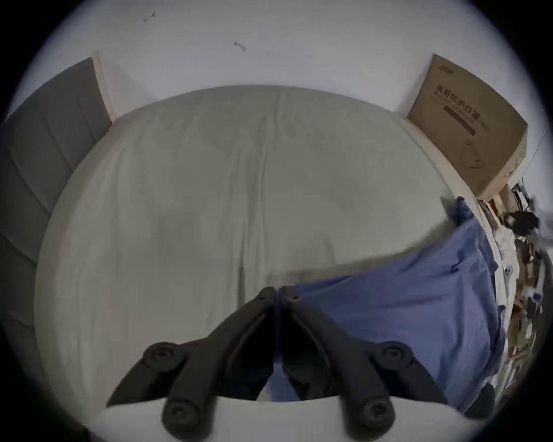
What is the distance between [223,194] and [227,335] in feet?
0.498

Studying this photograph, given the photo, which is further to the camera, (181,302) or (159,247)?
(159,247)

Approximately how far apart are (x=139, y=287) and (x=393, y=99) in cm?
111.4

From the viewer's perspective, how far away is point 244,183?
0.631 ft

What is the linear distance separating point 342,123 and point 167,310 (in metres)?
0.463

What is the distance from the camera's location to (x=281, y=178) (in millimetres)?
201

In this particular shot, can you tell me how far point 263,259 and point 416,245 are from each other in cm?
20.3

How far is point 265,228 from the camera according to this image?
16.2 cm

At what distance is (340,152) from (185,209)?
9.91 inches

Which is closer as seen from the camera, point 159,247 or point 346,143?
point 159,247

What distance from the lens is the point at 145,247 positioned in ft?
0.453

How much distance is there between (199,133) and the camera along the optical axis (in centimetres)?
25.3

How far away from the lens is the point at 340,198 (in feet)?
0.634

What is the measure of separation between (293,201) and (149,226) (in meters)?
0.170

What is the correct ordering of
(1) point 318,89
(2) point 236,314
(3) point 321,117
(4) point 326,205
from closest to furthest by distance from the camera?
1. (2) point 236,314
2. (4) point 326,205
3. (3) point 321,117
4. (1) point 318,89

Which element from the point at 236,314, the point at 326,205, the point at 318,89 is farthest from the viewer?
the point at 318,89

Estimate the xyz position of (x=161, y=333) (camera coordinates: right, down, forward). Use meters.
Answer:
(-0.102, 0.099, 0.099)

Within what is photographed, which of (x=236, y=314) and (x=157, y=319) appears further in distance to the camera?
(x=157, y=319)

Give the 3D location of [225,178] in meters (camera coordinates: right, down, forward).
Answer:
(-0.064, -0.055, 0.194)

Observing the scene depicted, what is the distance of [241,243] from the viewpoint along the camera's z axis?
0.498 ft

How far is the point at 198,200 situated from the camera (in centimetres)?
17.4

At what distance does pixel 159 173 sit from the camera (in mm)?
193

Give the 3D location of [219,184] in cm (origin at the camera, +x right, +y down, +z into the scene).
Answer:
(-6.9, -4.6, 18.8)
